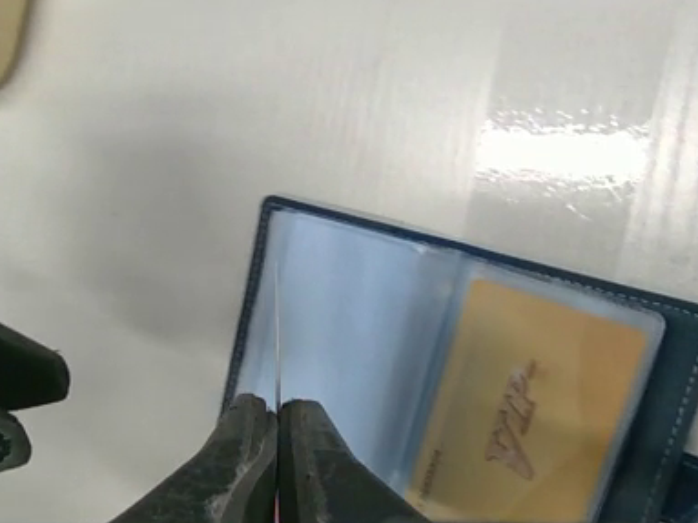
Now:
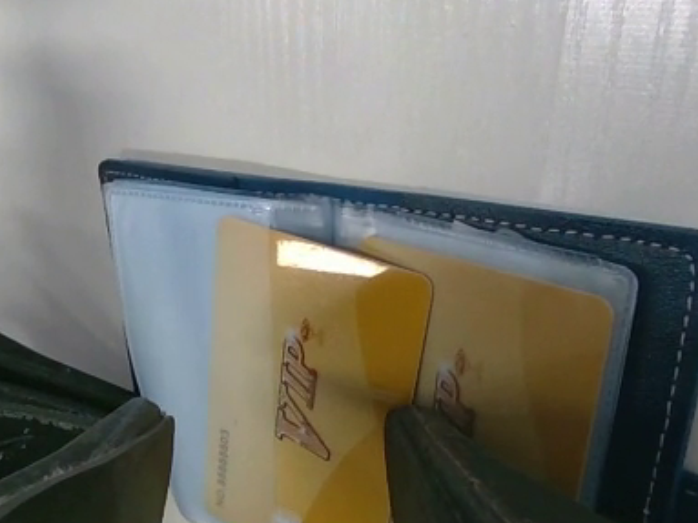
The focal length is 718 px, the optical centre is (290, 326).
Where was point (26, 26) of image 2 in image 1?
[195, 107]
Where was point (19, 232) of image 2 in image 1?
[141, 267]
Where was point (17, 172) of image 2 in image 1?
[153, 217]
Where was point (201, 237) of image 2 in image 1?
[350, 263]
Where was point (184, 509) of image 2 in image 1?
hidden
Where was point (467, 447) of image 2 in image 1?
on the gripper
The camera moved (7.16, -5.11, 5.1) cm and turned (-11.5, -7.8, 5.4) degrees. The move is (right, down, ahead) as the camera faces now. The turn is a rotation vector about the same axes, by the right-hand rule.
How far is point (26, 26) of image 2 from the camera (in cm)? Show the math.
In image 1: (195, 107)
Lens distortion: small
Without the rotation = (195, 107) rotated by (11.5, 7.8, -5.4) degrees = (261, -53)
Disparity in x = 261 − 26 = 235 px
Pixels from centre = 261 − 290 = -29 px
Depth = (focal length × move right − pixels from centre × move ahead) / disparity = (718 × 7.16 − (-29) × 5.1) / 235 = (5140.88 − (-147.9)) / 235 = 5288.78 / 235 = 22.5 cm
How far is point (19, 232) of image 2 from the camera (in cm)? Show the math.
In image 1: (141, 267)
Lens distortion: small
Without the rotation = (141, 267) rotated by (11.5, 7.8, -5.4) degrees = (226, 130)
Disparity in x = 226 − 19 = 207 px
Pixels from centre = 226 − 290 = -64 px
Depth = (focal length × move right − pixels from centre × move ahead) / disparity = (718 × 7.16 − (-64) × 5.1) / 207 = (5140.88 − (-326.4)) / 207 = 5467.28 / 207 = 26.4 cm
